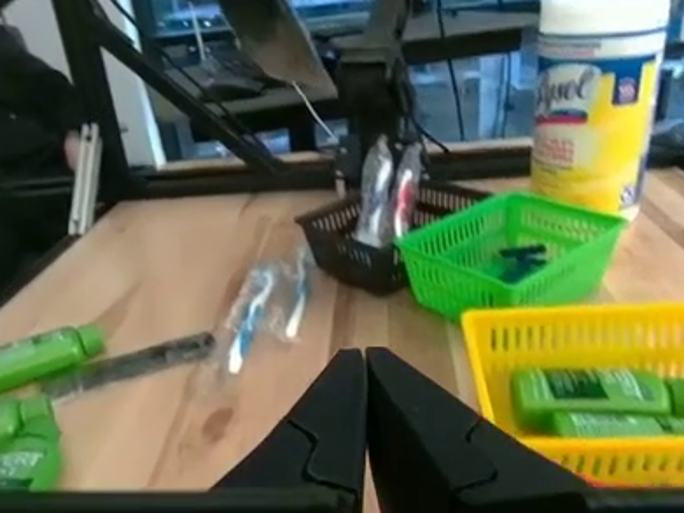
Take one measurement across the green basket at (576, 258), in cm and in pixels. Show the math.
True size ≈ 16.4 cm
Edge pixels: (406, 267), (617, 236)
Size in pixels = sqrt((617 - 406)^2 + (267 - 236)^2) = 213 px
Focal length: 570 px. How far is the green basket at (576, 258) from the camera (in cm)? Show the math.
Depth = focal length * true size / size in pixels = 570 * 16.4 / 213 = 43.9 cm
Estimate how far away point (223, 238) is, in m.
0.64
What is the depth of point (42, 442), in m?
0.33
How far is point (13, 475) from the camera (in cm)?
30.2
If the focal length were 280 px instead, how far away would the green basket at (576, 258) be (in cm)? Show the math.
Depth = focal length * true size / size in pixels = 280 * 16.4 / 213 = 21.6 cm
